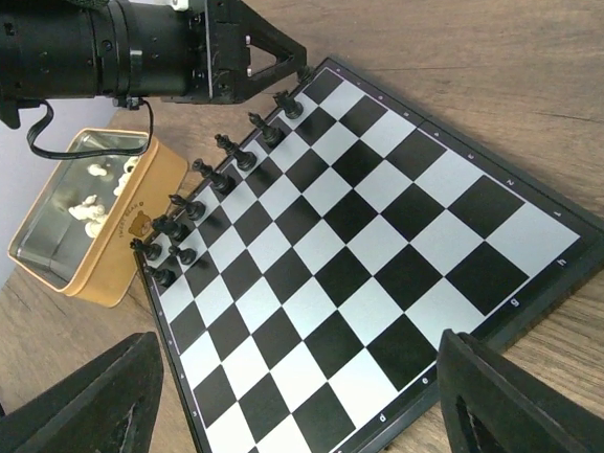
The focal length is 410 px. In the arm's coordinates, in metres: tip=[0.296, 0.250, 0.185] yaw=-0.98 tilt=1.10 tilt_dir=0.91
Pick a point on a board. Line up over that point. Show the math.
Board: at (374, 233)
Spot straight below the gripper: (455, 419)
Gap right in the picture ≈ -0.030 m
Gap up in the picture ≈ 0.114 m
Picture right, in the arm's axes = (cos(yaw), sin(yaw)) = (cos(-0.98), sin(-0.98)) = (0.557, -0.830)
Picture up, in the arm's axes = (-sin(yaw), cos(yaw)) = (0.830, 0.557)
Move = gap right * picture right + gap up * picture up = -0.030 * (0.557, -0.830) + 0.114 * (0.830, 0.557) = (0.078, 0.088) m
Goal = tip + move = (0.296, 0.250) + (0.078, 0.088) = (0.374, 0.338) m
Distance to move = sqrt(0.078^2 + 0.088^2) = 0.118 m
Lined up before the move (within 0.02 m)? 0.118 >= 0.02, so no
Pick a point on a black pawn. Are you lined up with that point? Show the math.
Black pawn: at (246, 160)
Spot straight below the gripper: (455, 419)
Gap right in the picture ≈ -0.139 m
Gap up in the picture ≈ 0.216 m
Picture right, in the arm's axes = (cos(yaw), sin(yaw)) = (cos(-0.98), sin(-0.98)) = (0.557, -0.830)
Picture up, in the arm's axes = (-sin(yaw), cos(yaw)) = (0.830, 0.557)
Move = gap right * picture right + gap up * picture up = -0.139 * (0.557, -0.830) + 0.216 * (0.830, 0.557) = (0.102, 0.236) m
Goal = tip + move = (0.296, 0.250) + (0.102, 0.236) = (0.398, 0.486) m
Distance to move = sqrt(0.102^2 + 0.236^2) = 0.257 m
Lined up (within 0.02 m)? 0.257 >= 0.02, so no
